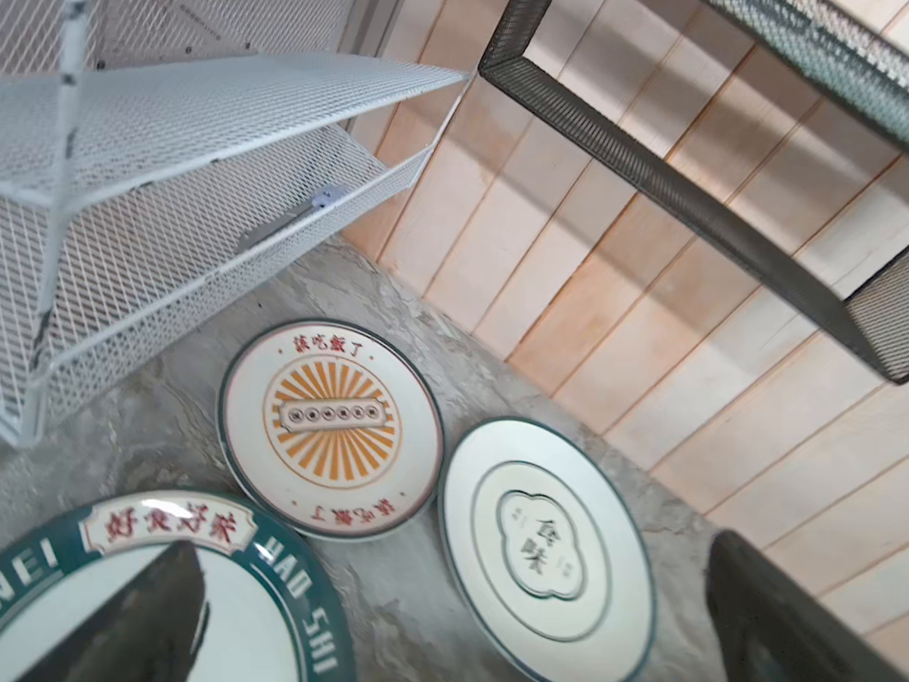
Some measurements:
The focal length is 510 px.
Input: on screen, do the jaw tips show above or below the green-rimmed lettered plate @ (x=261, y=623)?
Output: Above.
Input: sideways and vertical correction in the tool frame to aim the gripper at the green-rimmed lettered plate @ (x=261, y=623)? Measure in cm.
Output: 10.5 centimeters to the left, 20.3 centimeters down.
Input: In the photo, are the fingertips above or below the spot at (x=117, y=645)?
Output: Above.
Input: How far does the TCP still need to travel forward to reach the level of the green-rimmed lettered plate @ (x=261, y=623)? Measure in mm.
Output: About 113 millimeters.
